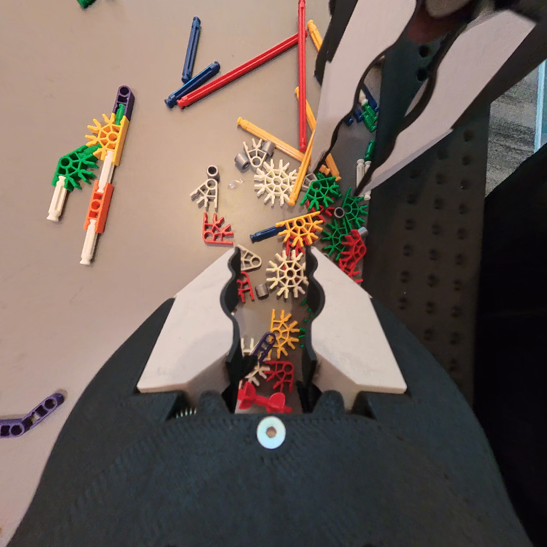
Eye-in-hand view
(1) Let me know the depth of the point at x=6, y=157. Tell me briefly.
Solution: Roughly 16.7 cm from the viewpoint.
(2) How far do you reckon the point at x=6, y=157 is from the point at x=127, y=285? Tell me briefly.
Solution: That's roughly 12.6 cm.
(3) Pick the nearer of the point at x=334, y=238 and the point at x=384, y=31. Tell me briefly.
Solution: I'd say the point at x=384, y=31.
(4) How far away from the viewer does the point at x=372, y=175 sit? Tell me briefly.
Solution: Close to 15.5 cm.
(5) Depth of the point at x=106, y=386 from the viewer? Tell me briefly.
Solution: It's about 6.2 cm away.
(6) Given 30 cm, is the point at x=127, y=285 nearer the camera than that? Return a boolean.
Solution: true
